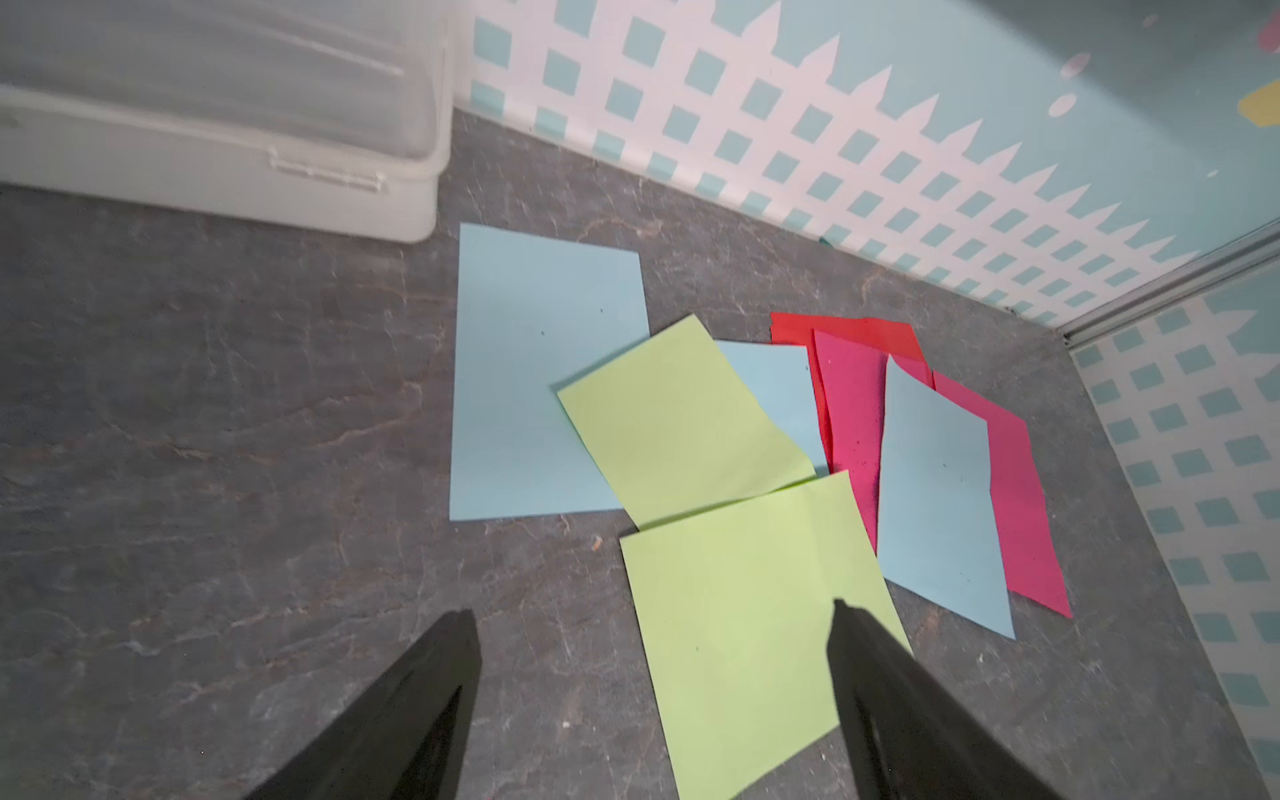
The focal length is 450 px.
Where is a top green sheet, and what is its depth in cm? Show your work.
Position in the image: (687, 445)
Endpoints: (636, 346), (725, 502)
Size in the image = √((725 − 636)² + (502 − 346)²) = 180 px
True size ≈ 13.1 cm
Distance = focal length × true size ÷ size in the image = 450 × 13.1 ÷ 180 = 32.8 cm
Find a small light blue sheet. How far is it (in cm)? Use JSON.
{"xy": [771, 368], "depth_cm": 39.9}
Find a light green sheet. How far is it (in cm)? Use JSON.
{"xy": [740, 573], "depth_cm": 31.3}
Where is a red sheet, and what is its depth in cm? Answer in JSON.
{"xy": [891, 337], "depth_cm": 49.5}
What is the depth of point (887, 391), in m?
0.448
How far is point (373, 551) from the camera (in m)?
0.238
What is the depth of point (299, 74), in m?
0.206
